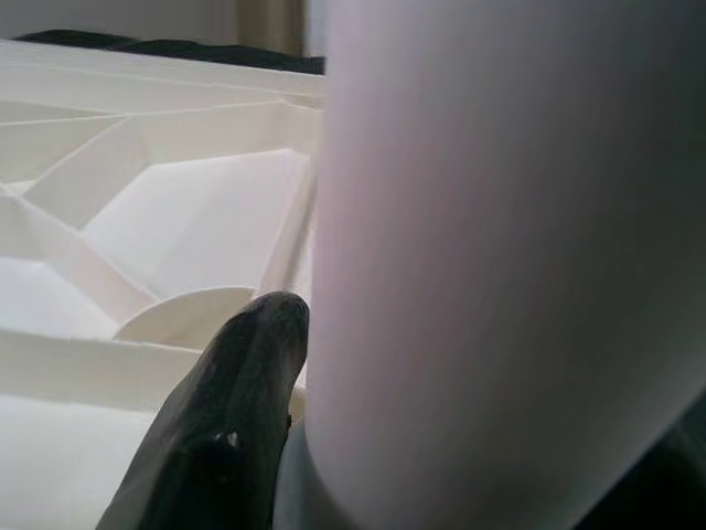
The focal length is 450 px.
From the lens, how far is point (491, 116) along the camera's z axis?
0.040 meters

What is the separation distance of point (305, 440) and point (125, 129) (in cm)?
28.3

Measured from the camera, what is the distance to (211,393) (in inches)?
2.43

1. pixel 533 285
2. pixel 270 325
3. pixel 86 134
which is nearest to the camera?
pixel 533 285

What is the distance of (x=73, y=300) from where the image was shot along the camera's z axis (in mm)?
185

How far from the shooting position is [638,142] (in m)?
0.037

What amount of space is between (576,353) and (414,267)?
19mm

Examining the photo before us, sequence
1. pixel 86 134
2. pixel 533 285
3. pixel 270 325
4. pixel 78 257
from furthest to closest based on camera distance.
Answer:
pixel 86 134
pixel 78 257
pixel 270 325
pixel 533 285

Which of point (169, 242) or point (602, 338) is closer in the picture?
point (602, 338)

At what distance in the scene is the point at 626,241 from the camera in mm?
40

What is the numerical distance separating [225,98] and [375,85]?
1.032 feet

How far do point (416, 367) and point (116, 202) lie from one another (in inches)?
9.81

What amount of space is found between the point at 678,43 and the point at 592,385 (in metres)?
0.034

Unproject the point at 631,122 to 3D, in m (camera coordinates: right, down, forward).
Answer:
(0.023, -0.011, 0.036)

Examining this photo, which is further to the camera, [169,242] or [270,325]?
[169,242]

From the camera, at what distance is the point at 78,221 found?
0.776 feet

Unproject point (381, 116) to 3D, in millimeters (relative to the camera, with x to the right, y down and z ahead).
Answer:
(3, -15, 47)

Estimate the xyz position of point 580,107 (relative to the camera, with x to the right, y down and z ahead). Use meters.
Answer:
(0.019, -0.013, 0.037)

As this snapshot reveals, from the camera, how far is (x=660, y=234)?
0.129ft

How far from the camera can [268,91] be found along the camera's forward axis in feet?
1.118

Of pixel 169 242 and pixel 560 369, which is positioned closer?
pixel 560 369

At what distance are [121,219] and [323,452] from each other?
21.9 cm

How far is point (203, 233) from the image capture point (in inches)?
9.05
